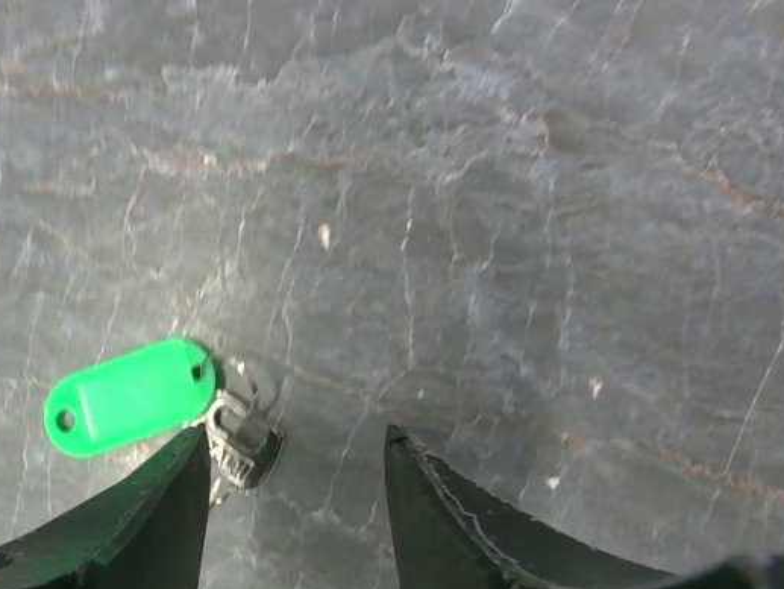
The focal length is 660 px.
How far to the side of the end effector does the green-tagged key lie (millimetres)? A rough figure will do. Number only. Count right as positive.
-38
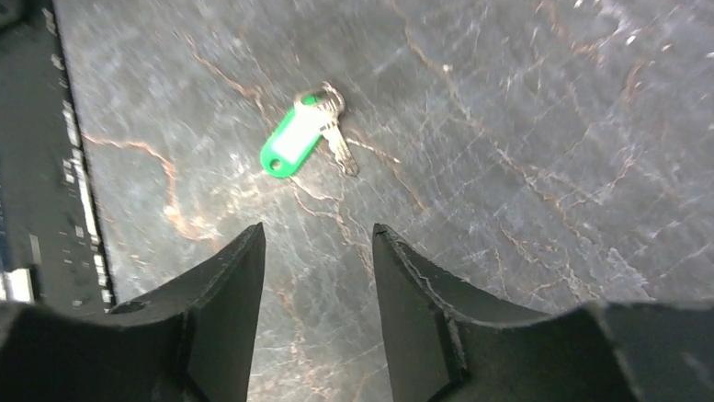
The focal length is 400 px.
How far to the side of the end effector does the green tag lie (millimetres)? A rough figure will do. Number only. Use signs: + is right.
-15
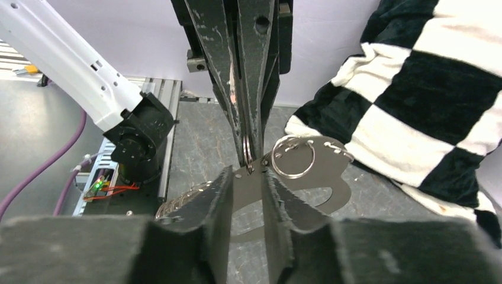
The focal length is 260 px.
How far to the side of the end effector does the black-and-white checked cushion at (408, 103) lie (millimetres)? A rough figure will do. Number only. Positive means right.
298
